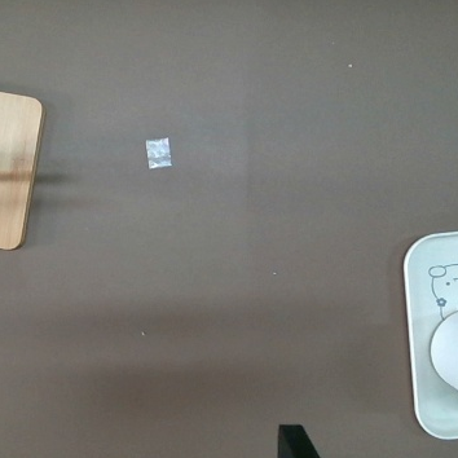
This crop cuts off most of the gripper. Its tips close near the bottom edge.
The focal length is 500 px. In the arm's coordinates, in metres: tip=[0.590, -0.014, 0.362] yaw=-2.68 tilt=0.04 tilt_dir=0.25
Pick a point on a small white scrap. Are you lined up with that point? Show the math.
Small white scrap: at (158, 153)
Where the gripper would land: (167, 279)
Error right in the picture ≈ -0.007 m
Error up in the picture ≈ 0.133 m
Picture right, in the arm's axes = (cos(yaw), sin(yaw)) = (cos(-2.68), sin(-2.68)) = (-0.895, -0.445)
Picture up, in the arm's axes = (-sin(yaw), cos(yaw)) = (0.445, -0.895)
Move = error right × picture right + error up × picture up = -0.007 × (-0.895, -0.445) + 0.133 × (0.445, -0.895) = (0.065, -0.116) m
Goal = tip + move = (0.590, -0.014) + (0.065, -0.116) = (0.655, -0.130) m
Length of the move = √(0.065² + (-0.116)²) = 0.133 m
Lined up (within 0.02 m)? 0.133 ≥ 0.02, so no
